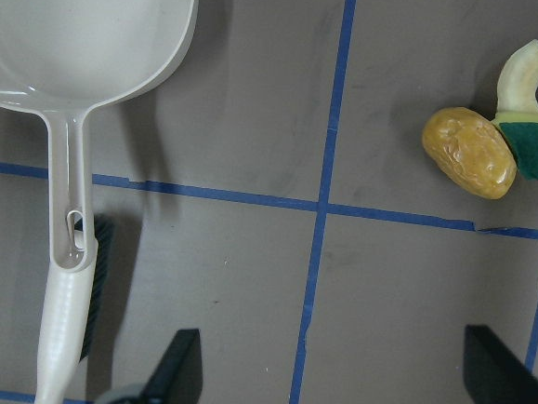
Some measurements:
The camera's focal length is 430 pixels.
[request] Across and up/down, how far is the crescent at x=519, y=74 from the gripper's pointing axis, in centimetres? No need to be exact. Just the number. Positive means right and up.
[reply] +18, +13
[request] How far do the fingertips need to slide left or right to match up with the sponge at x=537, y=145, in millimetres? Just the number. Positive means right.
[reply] +188
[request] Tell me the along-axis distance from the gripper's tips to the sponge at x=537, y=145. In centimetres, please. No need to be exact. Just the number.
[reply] 21
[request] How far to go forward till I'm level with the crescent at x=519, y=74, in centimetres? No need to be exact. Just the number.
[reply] 24
